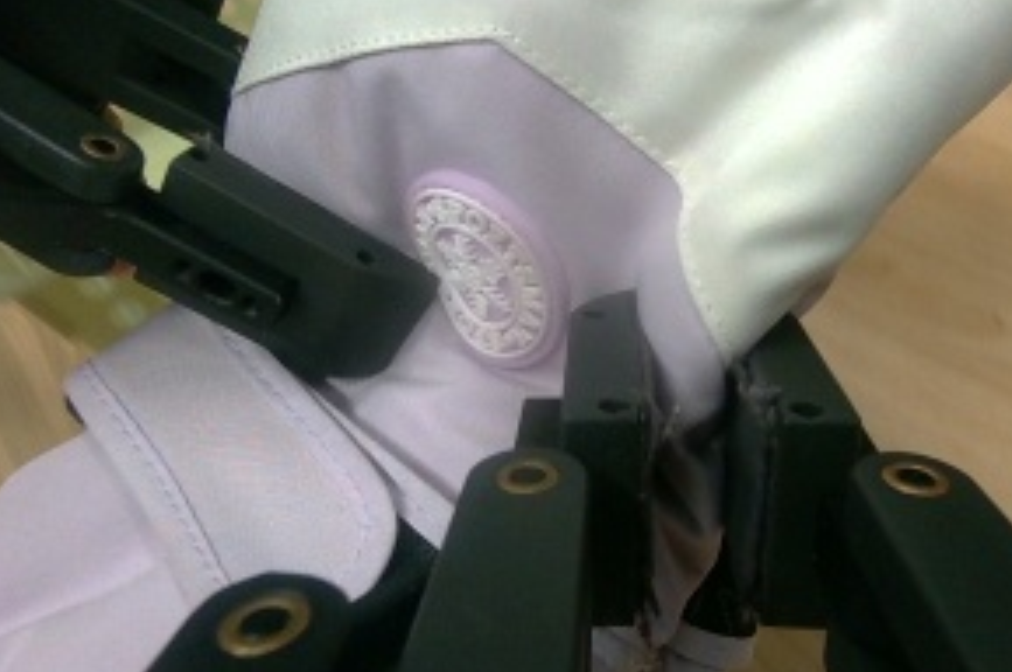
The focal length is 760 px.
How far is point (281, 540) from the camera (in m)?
0.09
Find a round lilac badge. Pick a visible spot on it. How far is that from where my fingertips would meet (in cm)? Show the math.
Where the fingertips would meet: pixel (661, 369), depth ≈ 11.2 cm
Round lilac badge: pixel (481, 274), depth ≈ 10.3 cm
Forward = object depth - fingertip depth = 10.3 - 11.2 = -0.9 cm
Right of the fingertips ≈ -2.5 cm
Down from the fingertips ≈ -1.3 cm
Straight-line distance = sqrt(forward^2 + right^2 + down^2) = sqrt((-0.9)^2 + (-2.5)^2 + (-1.3)^2) = 3.0 cm
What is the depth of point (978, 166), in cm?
29.6
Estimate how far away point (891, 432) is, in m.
0.23
